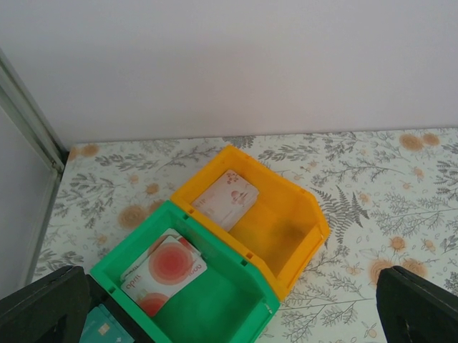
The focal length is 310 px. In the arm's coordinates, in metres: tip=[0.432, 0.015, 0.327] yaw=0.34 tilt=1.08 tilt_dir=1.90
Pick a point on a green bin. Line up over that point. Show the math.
Green bin: pixel (237, 304)
Going straight down, the gripper lands: below the picture
Offset right in the picture: about 0.013 m
Offset up in the picture: about 0.072 m
Picture right, in the arm's axes = (cos(yaw), sin(yaw)) = (cos(0.34), sin(0.34)) = (0.943, 0.333)
Picture up, in the arm's axes = (-sin(yaw), cos(yaw)) = (-0.333, 0.943)
Move = offset right * picture right + offset up * picture up = 0.013 * (0.943, 0.333) + 0.072 * (-0.333, 0.943) = (-0.012, 0.072) m
Goal = tip + move = (0.432, 0.015) + (-0.012, 0.072) = (0.420, 0.087) m
Distance to move = sqrt((-0.012)^2 + 0.072^2) = 0.073 m
Already lined up (within 0.02 m)? 0.073 >= 0.02, so no
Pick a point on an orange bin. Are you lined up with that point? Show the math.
Orange bin: pixel (280, 229)
Going straight down, the gripper lands: below the picture
Offset right in the picture: about 0.077 m
Offset up in the picture: about 0.174 m
Picture right, in the arm's axes = (cos(yaw), sin(yaw)) = (cos(0.34), sin(0.34)) = (0.943, 0.333)
Picture up, in the arm's axes = (-sin(yaw), cos(yaw)) = (-0.333, 0.943)
Move = offset right * picture right + offset up * picture up = 0.077 * (0.943, 0.333) + 0.174 * (-0.333, 0.943) = (0.015, 0.190) m
Goal = tip + move = (0.432, 0.015) + (0.015, 0.190) = (0.447, 0.205) m
Distance to move = sqrt(0.015^2 + 0.190^2) = 0.191 m
Lined up (within 0.02 m)? 0.191 >= 0.02, so no
